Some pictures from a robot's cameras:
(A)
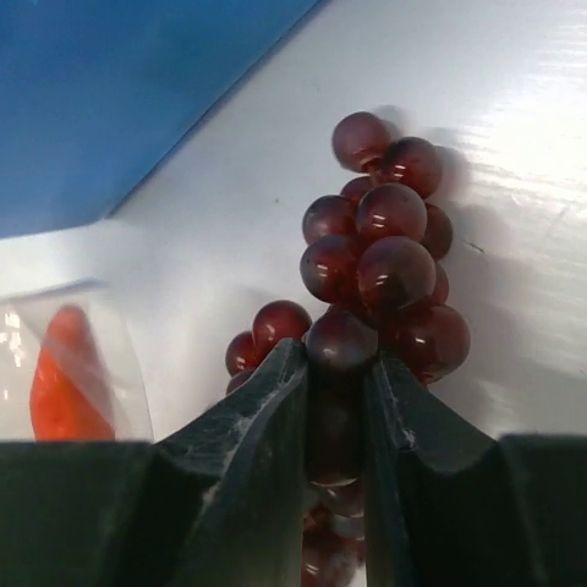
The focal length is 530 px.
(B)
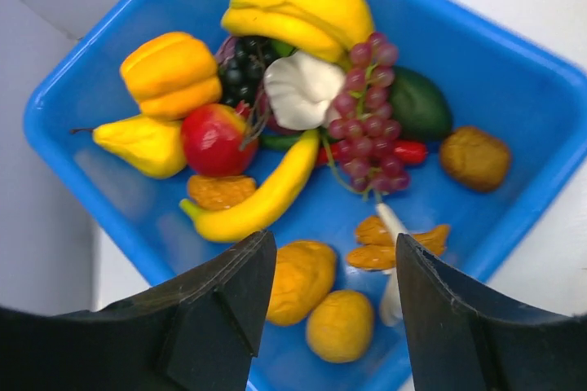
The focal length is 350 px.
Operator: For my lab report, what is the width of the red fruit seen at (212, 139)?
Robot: Best guess: 2.4 inches.
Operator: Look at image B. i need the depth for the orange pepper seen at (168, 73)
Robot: Roughly 12.7 inches from the viewpoint.
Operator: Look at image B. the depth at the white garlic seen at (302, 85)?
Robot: Its depth is about 12.5 inches.
